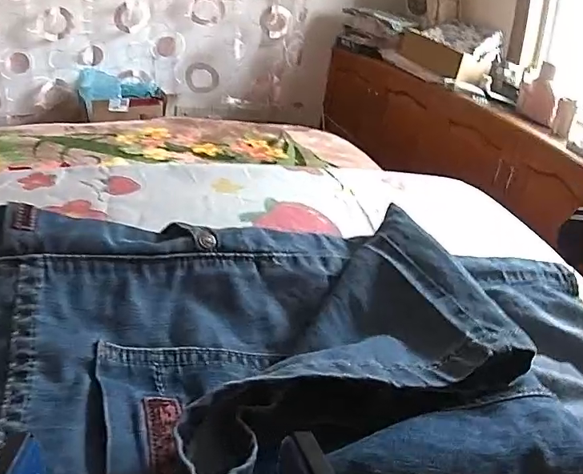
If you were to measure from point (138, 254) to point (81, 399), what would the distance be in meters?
0.08

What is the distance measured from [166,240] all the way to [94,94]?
5.787 ft

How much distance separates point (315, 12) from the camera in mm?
2143

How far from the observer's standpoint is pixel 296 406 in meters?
0.18

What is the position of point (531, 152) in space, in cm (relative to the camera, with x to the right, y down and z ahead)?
(78.5, -29.1, 144.5)

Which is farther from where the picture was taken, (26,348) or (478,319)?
(478,319)

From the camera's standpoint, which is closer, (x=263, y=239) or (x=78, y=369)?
(x=78, y=369)

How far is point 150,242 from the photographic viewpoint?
0.813 feet

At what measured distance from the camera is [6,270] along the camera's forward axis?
206mm

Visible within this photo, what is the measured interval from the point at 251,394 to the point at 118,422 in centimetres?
5.4

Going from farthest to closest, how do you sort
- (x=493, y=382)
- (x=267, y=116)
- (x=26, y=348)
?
(x=267, y=116) > (x=493, y=382) > (x=26, y=348)

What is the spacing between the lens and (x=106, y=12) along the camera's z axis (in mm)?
1751

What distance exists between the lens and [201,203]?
1.305ft

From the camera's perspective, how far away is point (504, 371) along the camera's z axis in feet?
0.71

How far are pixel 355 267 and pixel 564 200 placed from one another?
1.35 metres

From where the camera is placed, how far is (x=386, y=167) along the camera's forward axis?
2.08 metres

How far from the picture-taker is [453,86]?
174.2 centimetres

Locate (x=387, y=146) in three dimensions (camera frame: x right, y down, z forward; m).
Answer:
(0.417, -0.386, 2.062)

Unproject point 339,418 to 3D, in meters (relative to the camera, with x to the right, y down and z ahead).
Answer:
(0.021, 0.068, 0.182)

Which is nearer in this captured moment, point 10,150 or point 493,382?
point 493,382

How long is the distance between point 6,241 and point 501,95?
6.497ft

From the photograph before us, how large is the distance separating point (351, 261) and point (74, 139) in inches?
44.64

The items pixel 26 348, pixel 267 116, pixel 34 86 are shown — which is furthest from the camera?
pixel 267 116
